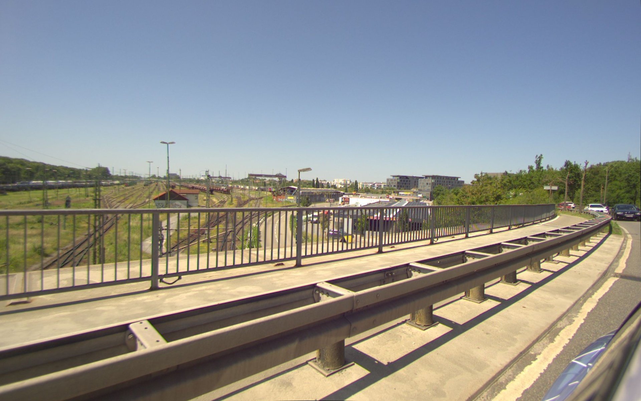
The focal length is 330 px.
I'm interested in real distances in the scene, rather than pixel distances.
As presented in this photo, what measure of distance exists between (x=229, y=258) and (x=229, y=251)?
464 centimetres

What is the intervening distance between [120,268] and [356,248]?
37.0 metres

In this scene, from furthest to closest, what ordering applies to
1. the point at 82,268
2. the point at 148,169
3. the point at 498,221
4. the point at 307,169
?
the point at 148,169, the point at 82,268, the point at 307,169, the point at 498,221

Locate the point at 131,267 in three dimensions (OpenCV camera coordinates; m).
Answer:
(-20.46, 7.56, 36.62)

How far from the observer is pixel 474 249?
820cm

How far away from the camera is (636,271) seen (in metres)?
6.82

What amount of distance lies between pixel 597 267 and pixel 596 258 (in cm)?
129

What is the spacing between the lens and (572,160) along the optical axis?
71898mm

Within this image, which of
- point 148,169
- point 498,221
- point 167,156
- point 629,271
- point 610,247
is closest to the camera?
point 629,271

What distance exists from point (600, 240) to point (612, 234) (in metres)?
3.81

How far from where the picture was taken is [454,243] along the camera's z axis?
892cm

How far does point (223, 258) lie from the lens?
43.0 metres

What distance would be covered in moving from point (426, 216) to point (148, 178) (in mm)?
62078

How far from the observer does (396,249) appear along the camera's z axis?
7.62m

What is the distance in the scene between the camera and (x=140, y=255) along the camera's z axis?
41991 mm

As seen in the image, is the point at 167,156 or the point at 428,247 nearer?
the point at 428,247

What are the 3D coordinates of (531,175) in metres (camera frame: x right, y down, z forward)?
(40.52, -3.75, 62.23)

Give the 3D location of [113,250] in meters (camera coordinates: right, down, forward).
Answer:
(-24.76, 6.28, 40.50)

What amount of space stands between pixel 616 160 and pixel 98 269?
102294 mm

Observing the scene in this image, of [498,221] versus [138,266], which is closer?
[498,221]

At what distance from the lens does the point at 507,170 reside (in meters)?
76.4

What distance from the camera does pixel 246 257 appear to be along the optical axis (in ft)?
141

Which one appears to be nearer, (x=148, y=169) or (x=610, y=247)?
(x=610, y=247)
